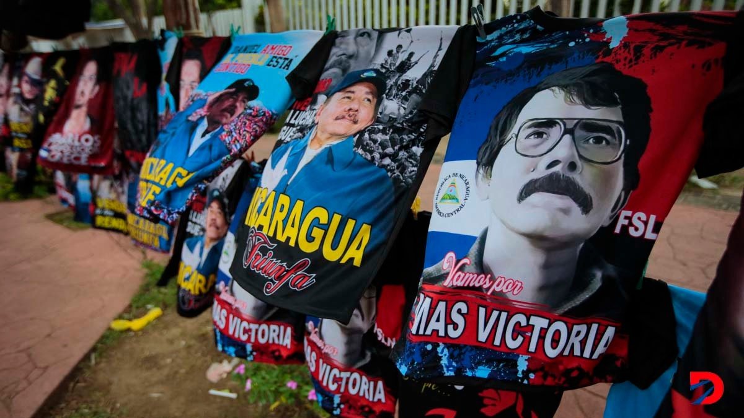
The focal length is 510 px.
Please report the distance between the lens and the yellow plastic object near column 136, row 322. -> 164 cm
